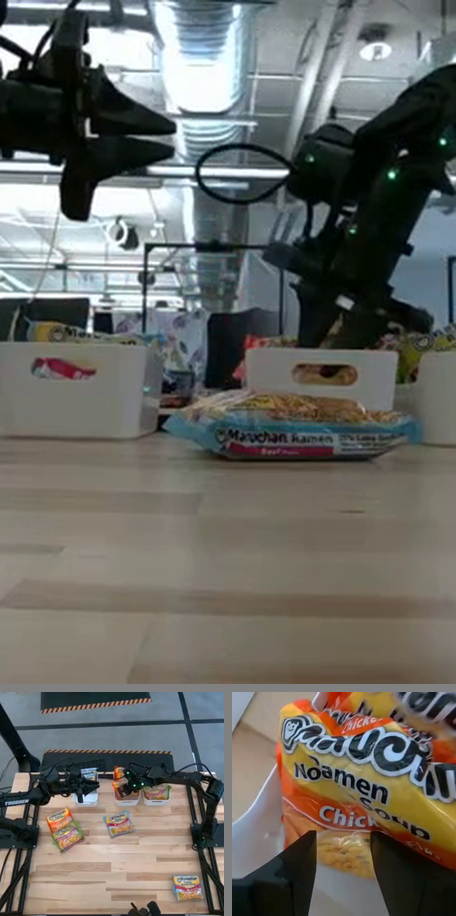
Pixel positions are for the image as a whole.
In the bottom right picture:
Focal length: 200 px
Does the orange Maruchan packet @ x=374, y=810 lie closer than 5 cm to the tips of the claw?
Yes
